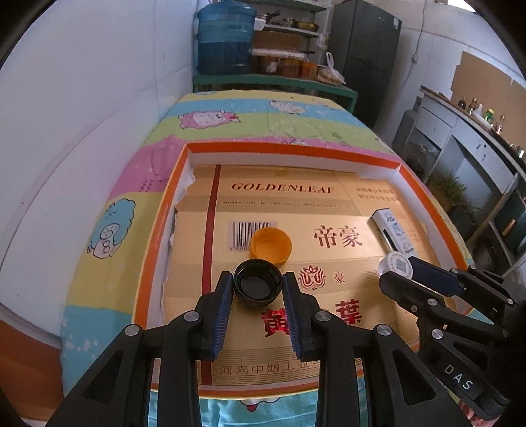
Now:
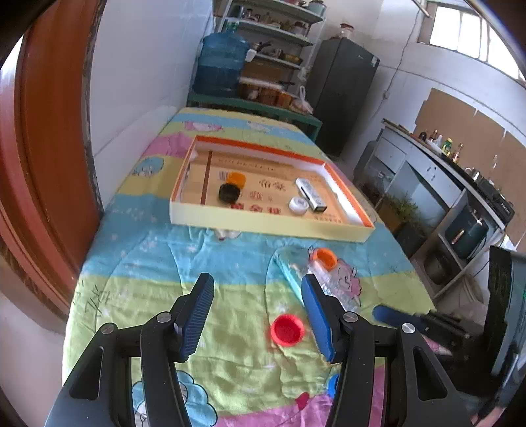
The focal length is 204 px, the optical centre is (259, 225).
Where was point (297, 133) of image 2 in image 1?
[338, 111]
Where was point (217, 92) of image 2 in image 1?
[227, 70]
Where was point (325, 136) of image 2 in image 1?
[359, 109]
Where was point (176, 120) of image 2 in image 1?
[171, 115]
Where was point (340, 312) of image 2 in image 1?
on the gripper
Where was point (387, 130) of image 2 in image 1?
[427, 99]
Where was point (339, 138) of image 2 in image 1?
[371, 108]
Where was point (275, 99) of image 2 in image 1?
[299, 70]
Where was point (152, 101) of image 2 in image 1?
[109, 103]
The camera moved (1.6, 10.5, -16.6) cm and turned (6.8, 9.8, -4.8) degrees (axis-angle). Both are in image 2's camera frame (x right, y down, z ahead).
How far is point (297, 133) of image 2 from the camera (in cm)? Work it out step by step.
Match in image 1: (338, 111)
Lens distortion: too large to triangulate
Depth by eye ≈ 72.6 cm
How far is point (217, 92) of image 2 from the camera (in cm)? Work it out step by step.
Match in image 1: (227, 70)
Lens distortion: too large to triangulate
Depth by eye ≈ 92.2 cm
